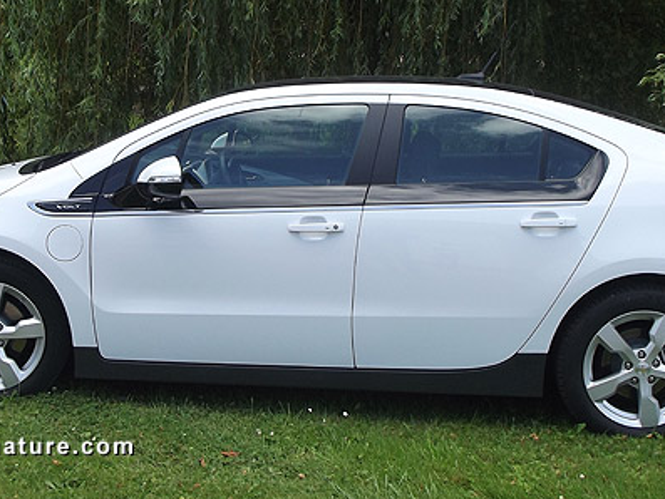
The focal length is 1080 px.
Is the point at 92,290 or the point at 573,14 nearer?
the point at 92,290

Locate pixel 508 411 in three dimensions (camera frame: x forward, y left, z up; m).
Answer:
(5.16, -0.83, -0.77)

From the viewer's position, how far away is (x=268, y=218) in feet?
15.7

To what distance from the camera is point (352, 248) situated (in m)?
4.72

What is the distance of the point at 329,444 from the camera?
4617mm

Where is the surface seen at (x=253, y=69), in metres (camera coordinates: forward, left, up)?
(7.31, 0.53, 1.22)

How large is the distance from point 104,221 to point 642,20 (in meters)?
6.03

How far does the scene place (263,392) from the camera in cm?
533

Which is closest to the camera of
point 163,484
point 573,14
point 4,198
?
point 163,484

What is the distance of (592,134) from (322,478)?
6.22 feet

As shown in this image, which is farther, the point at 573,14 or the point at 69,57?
the point at 573,14

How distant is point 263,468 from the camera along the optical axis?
4.40 metres

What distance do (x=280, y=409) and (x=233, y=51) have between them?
295 centimetres

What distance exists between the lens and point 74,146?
297 inches

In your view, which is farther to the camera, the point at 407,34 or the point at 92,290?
the point at 407,34

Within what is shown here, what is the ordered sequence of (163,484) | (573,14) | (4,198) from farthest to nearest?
1. (573,14)
2. (4,198)
3. (163,484)

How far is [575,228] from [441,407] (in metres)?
1.14

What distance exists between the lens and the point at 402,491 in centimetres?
415

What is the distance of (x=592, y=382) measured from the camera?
473 cm

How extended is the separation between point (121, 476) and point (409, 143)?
1.89 metres

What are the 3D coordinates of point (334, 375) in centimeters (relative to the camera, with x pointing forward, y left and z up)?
(483, -1, -56)

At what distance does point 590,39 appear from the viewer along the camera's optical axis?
8996mm

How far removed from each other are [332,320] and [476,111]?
1.13 metres
